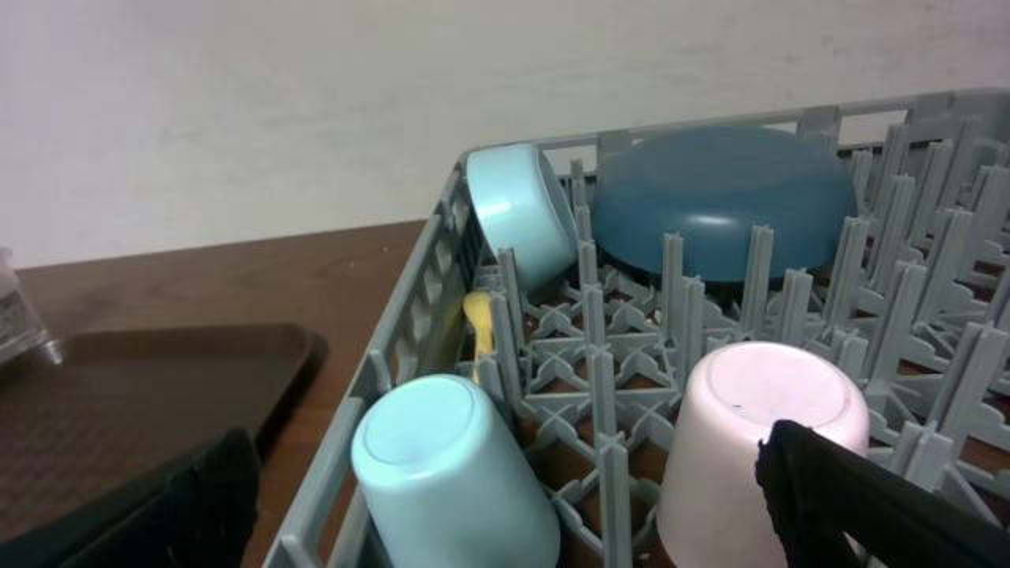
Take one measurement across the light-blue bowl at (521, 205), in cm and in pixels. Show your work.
True span ≈ 10.6 cm
Edges: (496, 149), (552, 280)
Span in pixels = √((552 - 496)² + (280 - 149)²) = 142 px
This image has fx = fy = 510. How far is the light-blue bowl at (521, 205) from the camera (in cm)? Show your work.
Distance from the camera = focal length · true span / span in pixels = 510 · 10.6 / 142 = 38.1 cm
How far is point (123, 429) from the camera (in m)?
0.37
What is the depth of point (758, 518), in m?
0.17
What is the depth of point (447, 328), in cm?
35.5
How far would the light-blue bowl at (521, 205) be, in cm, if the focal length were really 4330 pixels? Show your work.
Distance from the camera = focal length · true span / span in pixels = 4330 · 10.6 / 142 = 323.2 cm
